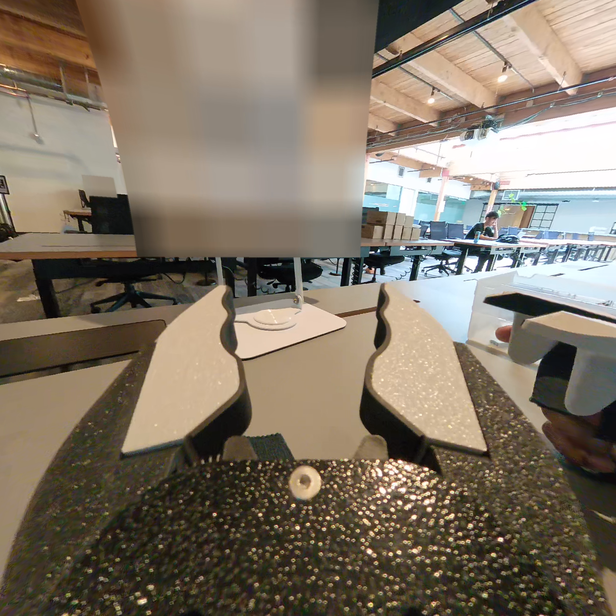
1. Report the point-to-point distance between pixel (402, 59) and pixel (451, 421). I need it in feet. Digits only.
16.4
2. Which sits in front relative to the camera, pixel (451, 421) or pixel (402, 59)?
pixel (451, 421)
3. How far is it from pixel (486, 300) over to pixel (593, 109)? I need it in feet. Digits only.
22.4
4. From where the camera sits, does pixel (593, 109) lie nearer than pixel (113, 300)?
no
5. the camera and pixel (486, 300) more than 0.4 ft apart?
yes
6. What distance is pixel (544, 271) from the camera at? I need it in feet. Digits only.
4.3
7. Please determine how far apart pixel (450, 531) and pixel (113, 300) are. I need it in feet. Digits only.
9.0
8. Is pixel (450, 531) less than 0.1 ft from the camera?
no
